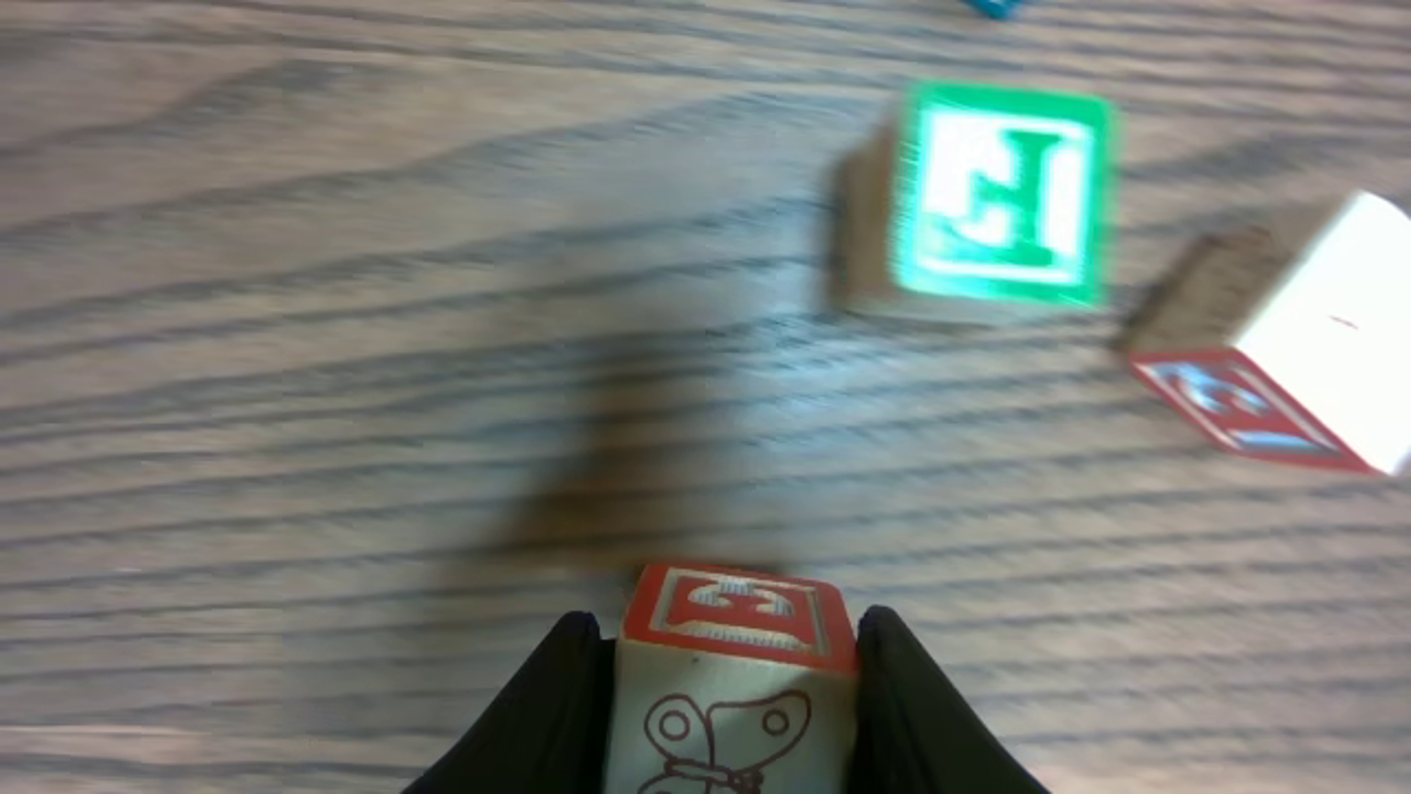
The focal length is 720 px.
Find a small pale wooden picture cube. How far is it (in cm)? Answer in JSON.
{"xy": [737, 642], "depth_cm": 8.4}
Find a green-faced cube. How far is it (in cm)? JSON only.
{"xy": [977, 219], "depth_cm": 10.0}
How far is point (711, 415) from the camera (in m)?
0.129
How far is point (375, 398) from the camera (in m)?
0.126
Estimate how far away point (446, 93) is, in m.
0.126
